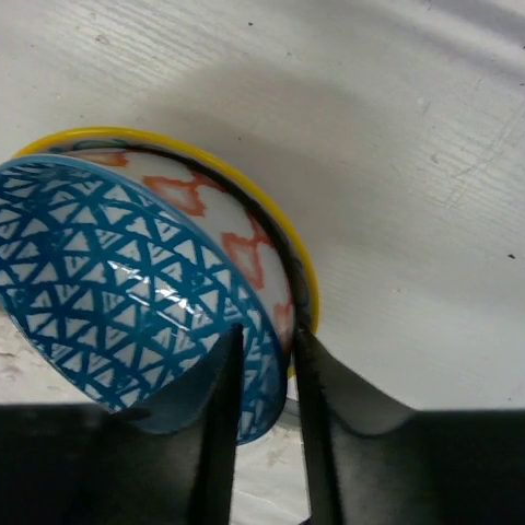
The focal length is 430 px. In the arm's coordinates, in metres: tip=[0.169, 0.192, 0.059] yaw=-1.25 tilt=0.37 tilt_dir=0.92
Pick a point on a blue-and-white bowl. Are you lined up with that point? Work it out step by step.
Blue-and-white bowl: pixel (102, 272)
Going straight down, the gripper lands at: (270, 321)
Offset right in the picture ≈ -0.074 m
Offset up in the picture ≈ -0.001 m
Picture right, in the arm's axes = (cos(yaw), sin(yaw)) = (cos(-1.25), sin(-1.25)) = (0.315, -0.949)
Picture up, in the arm's axes = (-sin(yaw), cos(yaw)) = (0.949, 0.315)
Move = offset right × picture right + offset up × picture up = -0.074 × (0.315, -0.949) + (-0.001) × (0.949, 0.315) = (-0.024, 0.070) m
Goal = tip + move = (0.169, 0.192) + (-0.024, 0.070) = (0.145, 0.262) m
Length of the move = √((-0.024)² + 0.070²) = 0.074 m
Lined up (within 0.02 m)? 0.074 ≥ 0.02, so no
